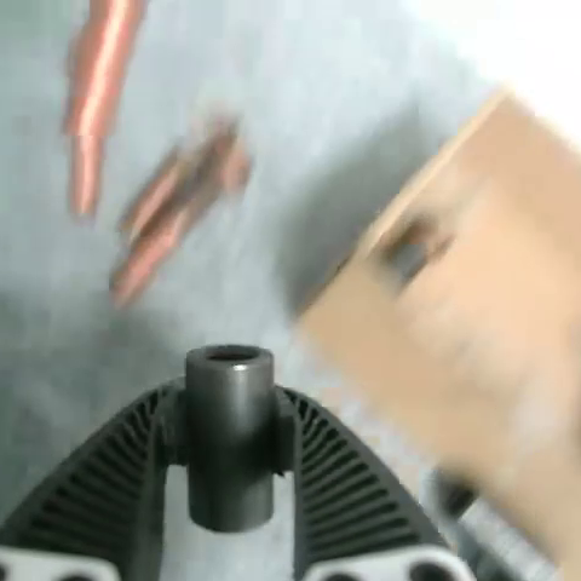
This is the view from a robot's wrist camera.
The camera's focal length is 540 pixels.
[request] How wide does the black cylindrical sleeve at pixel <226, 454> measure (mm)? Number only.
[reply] 18
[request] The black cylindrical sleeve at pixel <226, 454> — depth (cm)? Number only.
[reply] 11.1
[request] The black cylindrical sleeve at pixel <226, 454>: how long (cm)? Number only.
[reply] 3.9
